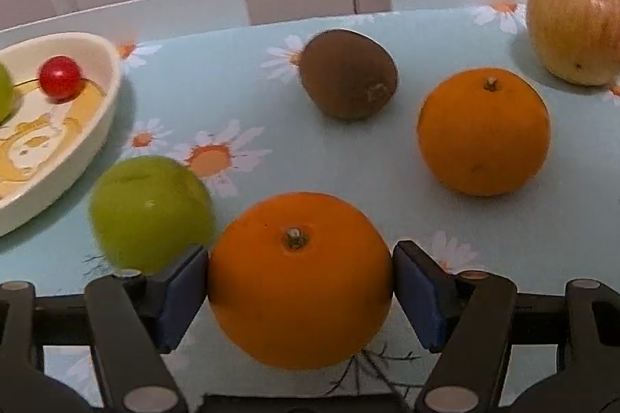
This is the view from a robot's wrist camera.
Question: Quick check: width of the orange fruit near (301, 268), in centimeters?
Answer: Around 5.1 centimeters

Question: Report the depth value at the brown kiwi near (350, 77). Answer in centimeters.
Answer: Around 25.7 centimeters

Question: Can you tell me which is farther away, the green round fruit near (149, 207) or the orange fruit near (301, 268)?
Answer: The green round fruit

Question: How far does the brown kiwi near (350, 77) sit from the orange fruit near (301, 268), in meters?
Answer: Around 0.147 meters

